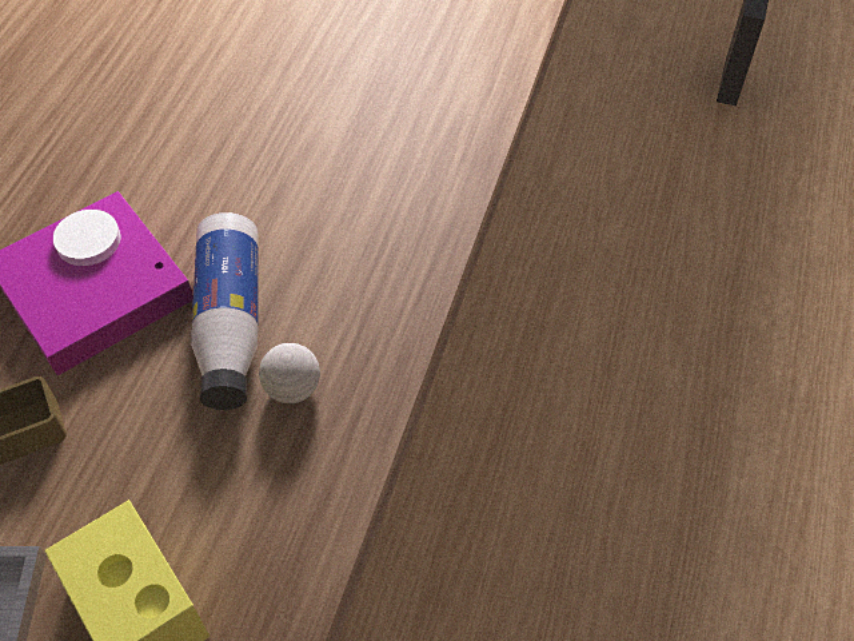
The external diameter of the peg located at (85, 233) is 4.5 cm.
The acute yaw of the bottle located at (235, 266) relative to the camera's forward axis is 5 degrees.
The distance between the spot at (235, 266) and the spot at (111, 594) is 23.7 cm.
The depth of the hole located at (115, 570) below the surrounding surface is 1.0 cm.
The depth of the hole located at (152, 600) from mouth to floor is 0.6 cm.
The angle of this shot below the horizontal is 55 degrees.
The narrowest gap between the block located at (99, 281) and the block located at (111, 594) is 14.1 cm.
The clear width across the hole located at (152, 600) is 1.9 cm.
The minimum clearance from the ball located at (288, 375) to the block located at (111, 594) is 11.3 cm.
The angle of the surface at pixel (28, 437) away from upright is 1 degree.
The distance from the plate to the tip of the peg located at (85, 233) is 0.9 cm.
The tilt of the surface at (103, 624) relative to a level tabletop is 0 degrees.
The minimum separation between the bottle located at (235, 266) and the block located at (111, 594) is 8.7 cm.
